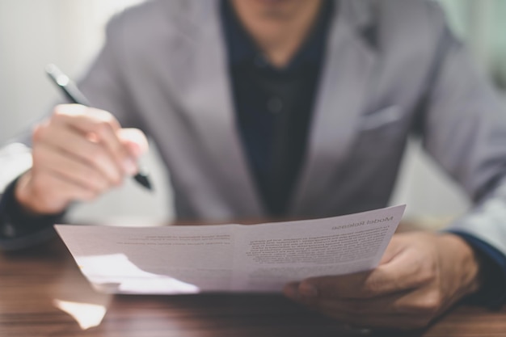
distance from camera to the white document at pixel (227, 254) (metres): 0.68
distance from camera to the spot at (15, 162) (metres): 0.97
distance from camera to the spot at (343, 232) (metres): 0.66
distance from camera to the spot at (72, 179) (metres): 0.88
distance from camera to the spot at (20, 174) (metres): 0.95
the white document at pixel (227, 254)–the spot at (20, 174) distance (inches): 15
